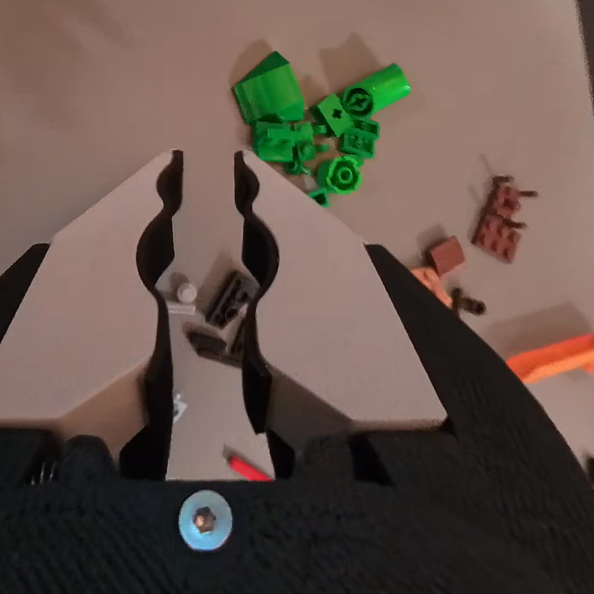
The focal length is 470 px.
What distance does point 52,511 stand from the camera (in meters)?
0.053

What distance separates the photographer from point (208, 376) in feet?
0.659

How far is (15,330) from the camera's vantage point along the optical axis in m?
0.072

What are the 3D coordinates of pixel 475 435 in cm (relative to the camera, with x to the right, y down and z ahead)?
(2.2, 1.7, 7.3)

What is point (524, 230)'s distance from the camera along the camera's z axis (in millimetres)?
262

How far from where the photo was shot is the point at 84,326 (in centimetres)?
7.5

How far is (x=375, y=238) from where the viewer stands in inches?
8.79

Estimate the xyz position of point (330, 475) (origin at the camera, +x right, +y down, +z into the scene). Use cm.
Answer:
(0.3, 2.1, 6.5)

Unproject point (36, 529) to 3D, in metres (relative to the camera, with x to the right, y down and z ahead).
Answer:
(-0.028, 0.024, 0.051)

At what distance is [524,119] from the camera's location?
0.816 feet

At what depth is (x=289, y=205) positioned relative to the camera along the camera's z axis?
106mm

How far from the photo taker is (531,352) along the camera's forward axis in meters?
0.276
